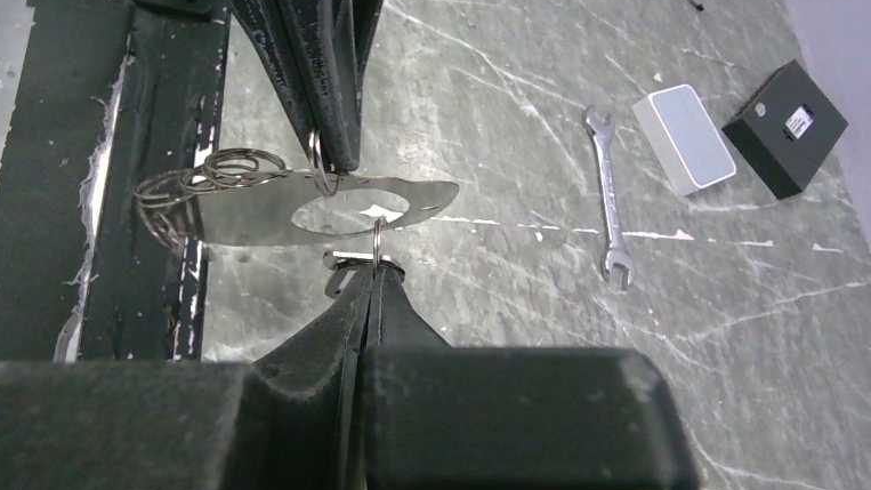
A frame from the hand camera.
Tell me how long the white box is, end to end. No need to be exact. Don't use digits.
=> one hundred three millimetres
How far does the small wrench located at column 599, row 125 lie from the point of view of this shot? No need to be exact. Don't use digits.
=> four hundred seventy millimetres
